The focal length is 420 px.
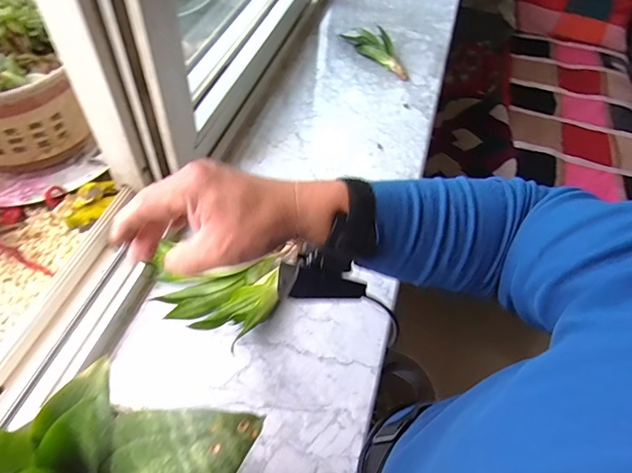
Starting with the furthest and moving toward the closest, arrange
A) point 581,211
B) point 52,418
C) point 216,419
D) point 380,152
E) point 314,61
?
1. point 314,61
2. point 380,152
3. point 581,211
4. point 52,418
5. point 216,419

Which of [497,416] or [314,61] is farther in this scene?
[314,61]

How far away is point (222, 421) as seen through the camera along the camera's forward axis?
0.151 m

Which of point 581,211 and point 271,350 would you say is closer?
point 581,211

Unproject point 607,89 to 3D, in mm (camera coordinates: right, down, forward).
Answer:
(1159, -582, 1673)

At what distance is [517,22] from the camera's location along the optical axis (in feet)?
5.993

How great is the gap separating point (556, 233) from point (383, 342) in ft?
0.693

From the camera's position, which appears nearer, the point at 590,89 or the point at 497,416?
the point at 497,416

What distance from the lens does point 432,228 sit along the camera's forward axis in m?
0.321

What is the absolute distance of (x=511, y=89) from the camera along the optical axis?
1.625 m

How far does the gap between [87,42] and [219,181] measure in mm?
192

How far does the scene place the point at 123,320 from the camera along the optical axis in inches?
16.86

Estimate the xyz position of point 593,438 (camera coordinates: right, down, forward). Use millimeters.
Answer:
(121, 88, 183)

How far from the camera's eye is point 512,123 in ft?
4.804

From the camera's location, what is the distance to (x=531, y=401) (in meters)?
0.224

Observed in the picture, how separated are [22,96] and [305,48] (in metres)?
0.487

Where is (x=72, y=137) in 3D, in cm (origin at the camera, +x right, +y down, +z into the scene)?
(-29.4, -12.0, 50.9)

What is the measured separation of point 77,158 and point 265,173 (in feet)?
0.816

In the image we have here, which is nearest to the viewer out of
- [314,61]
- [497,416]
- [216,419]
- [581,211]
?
[216,419]

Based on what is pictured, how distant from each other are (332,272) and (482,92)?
4.827 feet

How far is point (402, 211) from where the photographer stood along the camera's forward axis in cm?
31.7

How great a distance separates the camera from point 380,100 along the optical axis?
26.95 inches

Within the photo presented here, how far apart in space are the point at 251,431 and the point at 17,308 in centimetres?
40.6
